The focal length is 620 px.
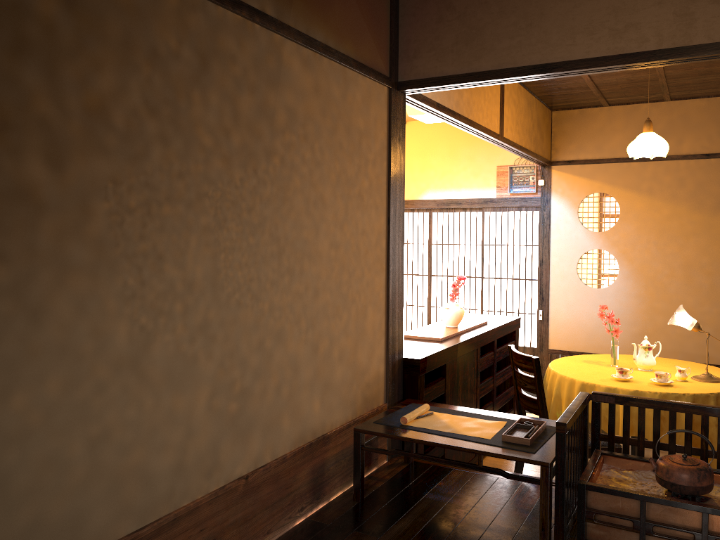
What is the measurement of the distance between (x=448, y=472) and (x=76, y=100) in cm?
249

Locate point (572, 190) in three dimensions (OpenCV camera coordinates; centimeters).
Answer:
(228, -65, 669)

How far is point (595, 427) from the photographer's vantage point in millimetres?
2871

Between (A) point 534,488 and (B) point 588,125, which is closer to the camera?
(A) point 534,488

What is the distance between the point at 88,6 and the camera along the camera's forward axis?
67.0 inches

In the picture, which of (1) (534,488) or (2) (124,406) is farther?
(1) (534,488)

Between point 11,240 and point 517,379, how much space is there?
313cm

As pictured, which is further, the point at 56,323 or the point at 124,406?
the point at 124,406

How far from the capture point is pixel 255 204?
2.35 meters

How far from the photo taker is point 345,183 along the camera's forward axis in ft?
9.64

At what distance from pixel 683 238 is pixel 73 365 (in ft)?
19.8

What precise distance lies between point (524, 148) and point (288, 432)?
4066 mm

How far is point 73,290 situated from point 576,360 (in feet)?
13.5

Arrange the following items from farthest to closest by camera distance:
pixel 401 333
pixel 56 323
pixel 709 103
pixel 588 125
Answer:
pixel 588 125, pixel 709 103, pixel 401 333, pixel 56 323

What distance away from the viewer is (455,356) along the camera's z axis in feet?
13.0

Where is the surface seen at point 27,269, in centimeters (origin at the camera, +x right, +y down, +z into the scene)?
(-83, 4, 156)

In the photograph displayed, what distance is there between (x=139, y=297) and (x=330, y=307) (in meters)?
1.11

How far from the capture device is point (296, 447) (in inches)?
103

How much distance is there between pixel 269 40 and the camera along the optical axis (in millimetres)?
2407

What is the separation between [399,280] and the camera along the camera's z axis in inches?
135

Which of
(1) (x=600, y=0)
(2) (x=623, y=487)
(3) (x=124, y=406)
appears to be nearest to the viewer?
(3) (x=124, y=406)

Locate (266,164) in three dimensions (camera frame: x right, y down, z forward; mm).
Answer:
(-362, -336, 2403)

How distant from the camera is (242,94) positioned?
89.6 inches
